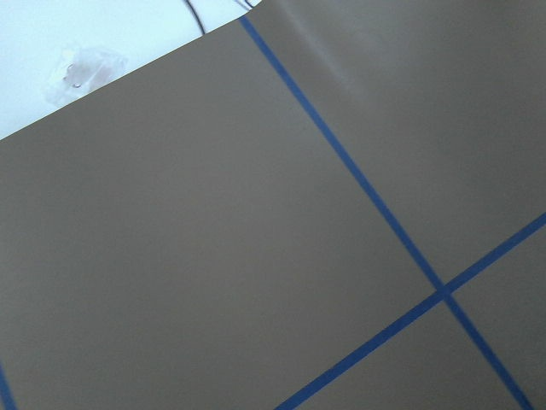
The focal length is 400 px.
Can you tell how far point (62, 202) is from the camera? Use inches. Tell me briefly. Answer: 16.8 inches.
How far into the scene is point (426, 276), counting from the camera? Use inches. Tell me briefly. Answer: Depth: 16.0 inches.
Guess how far point (122, 107) is from the lens. Use inches. Tell me briefly. Answer: About 18.1 inches.
What's the spatial distance between point (368, 132) and point (248, 83)? Use inches. Tell me briefly. Answer: About 6.0 inches apart.
how far away is point (451, 53) from the camera in this shot
Use inches. Answer in a sentence. Answer: It's about 19.2 inches away.
How far is point (431, 330) from me, looking through this camera? Use inches. Answer in a sentence. Answer: The depth is 15.4 inches.
